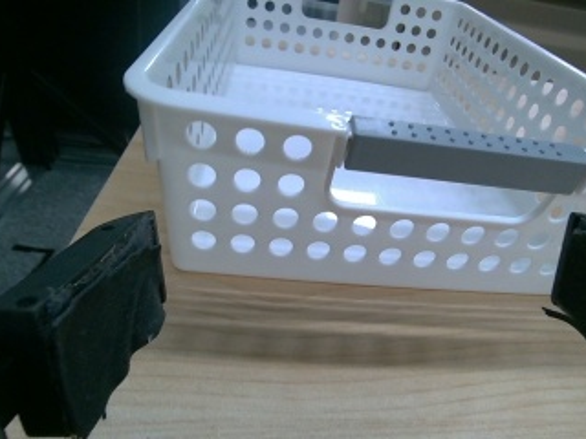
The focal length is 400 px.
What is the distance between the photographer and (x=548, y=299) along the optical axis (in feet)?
0.607

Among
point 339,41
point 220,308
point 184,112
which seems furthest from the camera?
point 339,41

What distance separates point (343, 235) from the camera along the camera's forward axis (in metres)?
0.150

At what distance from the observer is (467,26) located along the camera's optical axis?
0.302 m

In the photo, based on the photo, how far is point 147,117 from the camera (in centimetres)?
11.6

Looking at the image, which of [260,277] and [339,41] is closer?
[260,277]

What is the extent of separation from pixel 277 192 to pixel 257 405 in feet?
0.228

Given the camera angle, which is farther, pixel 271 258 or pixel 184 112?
pixel 271 258

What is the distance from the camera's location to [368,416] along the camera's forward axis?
130 millimetres

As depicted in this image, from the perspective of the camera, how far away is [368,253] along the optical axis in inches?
6.19

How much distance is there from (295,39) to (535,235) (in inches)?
10.98

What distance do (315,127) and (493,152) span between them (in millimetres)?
52

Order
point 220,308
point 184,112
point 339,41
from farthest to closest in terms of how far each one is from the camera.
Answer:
1. point 339,41
2. point 220,308
3. point 184,112

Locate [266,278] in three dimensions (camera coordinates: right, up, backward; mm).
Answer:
(-11, -25, -170)

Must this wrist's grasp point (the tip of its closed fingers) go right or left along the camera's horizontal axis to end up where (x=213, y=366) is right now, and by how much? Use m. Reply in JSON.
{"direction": "left", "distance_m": 0.044}

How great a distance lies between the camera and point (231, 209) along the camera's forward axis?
14.0 centimetres

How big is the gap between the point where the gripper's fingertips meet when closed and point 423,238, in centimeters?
5.4

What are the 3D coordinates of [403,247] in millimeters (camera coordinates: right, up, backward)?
(44, -11, -156)

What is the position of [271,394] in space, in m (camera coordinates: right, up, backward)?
(-0.007, -0.058, -0.132)

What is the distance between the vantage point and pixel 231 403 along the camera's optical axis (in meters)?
0.128

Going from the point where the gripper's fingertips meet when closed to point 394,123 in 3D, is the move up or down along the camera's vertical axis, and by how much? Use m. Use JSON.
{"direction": "up", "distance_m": 0.034}

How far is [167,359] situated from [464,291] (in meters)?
0.132

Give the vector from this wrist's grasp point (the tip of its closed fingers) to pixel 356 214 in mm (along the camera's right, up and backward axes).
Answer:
(6, 8, -30)

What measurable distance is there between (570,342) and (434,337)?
65mm

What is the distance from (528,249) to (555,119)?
0.096m

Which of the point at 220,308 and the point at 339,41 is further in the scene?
the point at 339,41

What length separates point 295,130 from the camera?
0.114 m
